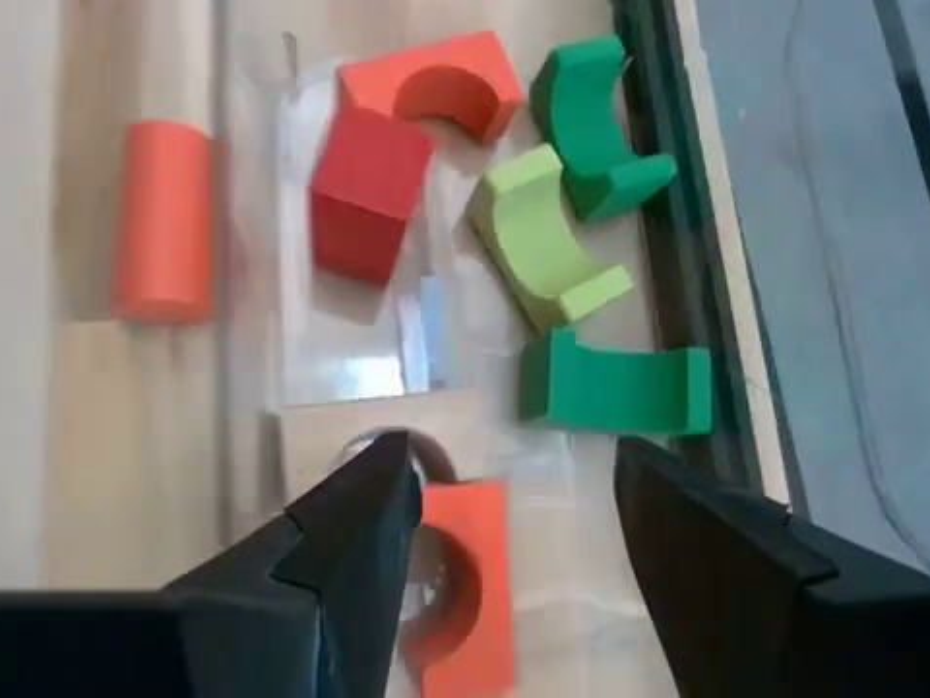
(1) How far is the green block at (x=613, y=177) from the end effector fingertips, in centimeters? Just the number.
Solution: 15.6
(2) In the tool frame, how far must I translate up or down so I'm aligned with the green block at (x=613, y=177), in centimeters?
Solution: up: 3.5
